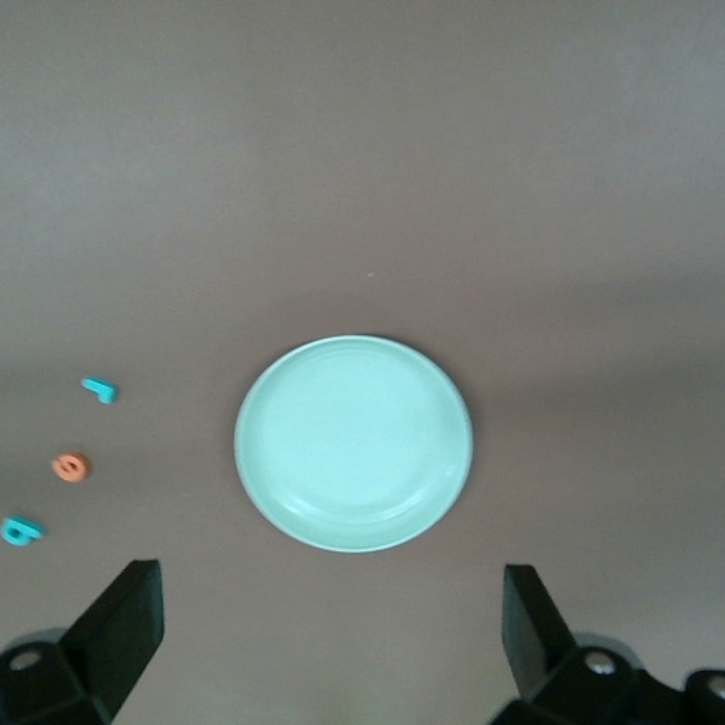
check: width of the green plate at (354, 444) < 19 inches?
Yes

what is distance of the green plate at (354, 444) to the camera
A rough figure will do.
About 20 inches

